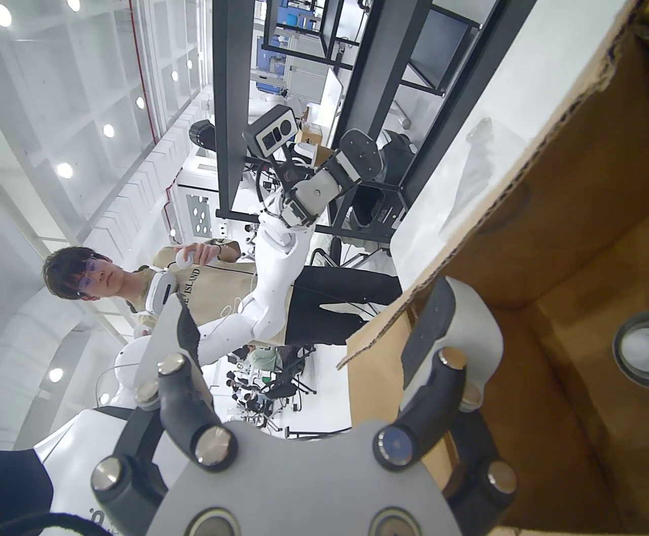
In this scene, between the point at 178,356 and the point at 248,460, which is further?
the point at 178,356

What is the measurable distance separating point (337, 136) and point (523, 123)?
0.586 metres

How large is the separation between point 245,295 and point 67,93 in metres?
4.305

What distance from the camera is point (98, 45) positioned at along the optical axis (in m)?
2.966

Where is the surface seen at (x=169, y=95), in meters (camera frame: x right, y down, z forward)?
(-2.758, -3.308, 4.243)

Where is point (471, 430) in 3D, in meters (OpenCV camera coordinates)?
(0.046, 0.047, 0.072)

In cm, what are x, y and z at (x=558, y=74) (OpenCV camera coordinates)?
(28.0, -23.3, 24.3)

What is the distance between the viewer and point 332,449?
0.055m

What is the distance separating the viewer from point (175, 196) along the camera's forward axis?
4.371m

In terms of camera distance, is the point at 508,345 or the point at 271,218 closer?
the point at 508,345

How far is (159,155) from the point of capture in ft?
13.280

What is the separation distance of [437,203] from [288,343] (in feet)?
2.477

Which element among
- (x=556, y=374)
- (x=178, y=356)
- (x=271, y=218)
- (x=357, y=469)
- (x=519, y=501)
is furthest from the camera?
(x=271, y=218)

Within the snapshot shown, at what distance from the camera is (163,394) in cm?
7.0

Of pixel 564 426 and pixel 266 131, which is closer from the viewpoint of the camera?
pixel 564 426

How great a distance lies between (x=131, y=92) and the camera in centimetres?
374.5

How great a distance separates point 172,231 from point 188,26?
3798mm

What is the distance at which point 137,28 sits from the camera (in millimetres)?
3255

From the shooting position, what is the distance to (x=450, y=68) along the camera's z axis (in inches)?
46.85

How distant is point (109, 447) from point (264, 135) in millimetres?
499

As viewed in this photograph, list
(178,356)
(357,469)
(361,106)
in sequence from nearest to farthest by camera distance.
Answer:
(357,469) < (178,356) < (361,106)

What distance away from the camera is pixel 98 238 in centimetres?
320.0

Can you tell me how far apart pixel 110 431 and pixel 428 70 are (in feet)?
6.522
